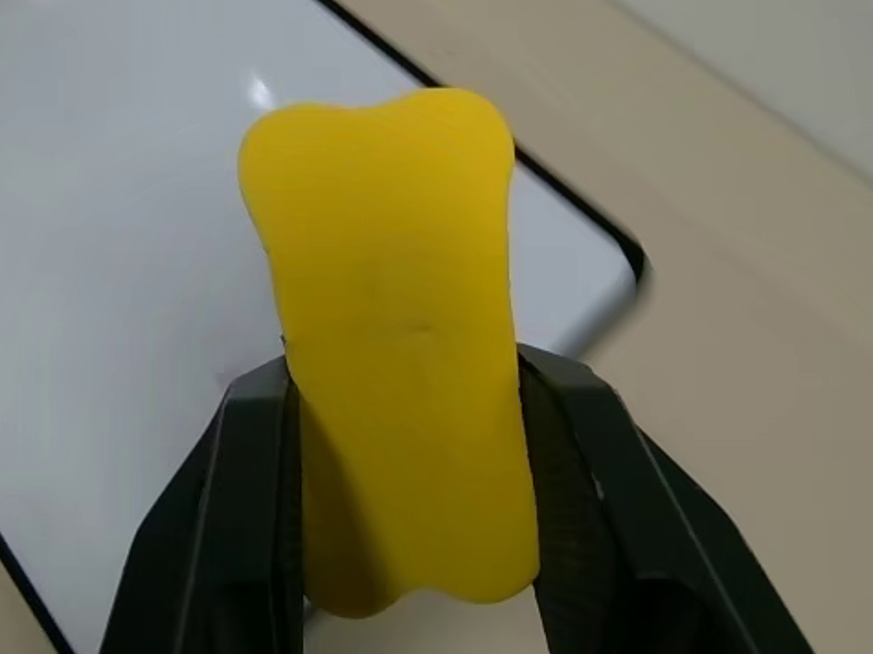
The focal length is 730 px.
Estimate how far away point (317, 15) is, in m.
0.241
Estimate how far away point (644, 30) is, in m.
0.270
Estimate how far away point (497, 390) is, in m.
0.085
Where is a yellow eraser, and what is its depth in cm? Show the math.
Location: (388, 351)
Edge pixels: (370, 107), (421, 589)
Span in the image = √((421 - 370)² + (589 - 107)²) = 485 px
True span ≈ 5.9 cm
Depth = focal length × true span / span in the image = 730 × 5.9 / 485 = 8.9 cm
